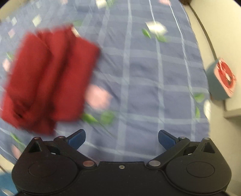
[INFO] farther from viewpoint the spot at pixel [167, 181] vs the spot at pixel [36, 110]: spot at pixel [36, 110]
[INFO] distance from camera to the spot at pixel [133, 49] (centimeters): 20
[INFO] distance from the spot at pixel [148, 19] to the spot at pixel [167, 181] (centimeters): 32
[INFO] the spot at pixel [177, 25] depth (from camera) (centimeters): 22
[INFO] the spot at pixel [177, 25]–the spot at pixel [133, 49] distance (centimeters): 16
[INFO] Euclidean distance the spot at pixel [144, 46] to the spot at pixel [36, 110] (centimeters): 25
